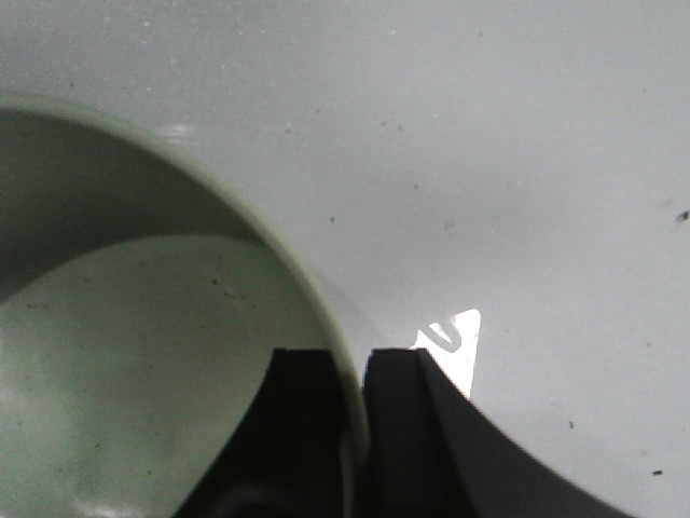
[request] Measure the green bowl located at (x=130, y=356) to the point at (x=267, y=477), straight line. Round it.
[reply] That's roughly 9 cm.
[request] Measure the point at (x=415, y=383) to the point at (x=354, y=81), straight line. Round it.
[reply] That's roughly 9 cm.
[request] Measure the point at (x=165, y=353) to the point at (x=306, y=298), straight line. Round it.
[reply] That's roughly 4 cm.
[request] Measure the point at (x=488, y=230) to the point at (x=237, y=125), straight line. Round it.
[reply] That's roughly 8 cm.
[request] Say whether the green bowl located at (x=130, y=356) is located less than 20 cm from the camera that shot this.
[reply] Yes
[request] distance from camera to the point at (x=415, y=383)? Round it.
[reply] About 10 cm from the camera.
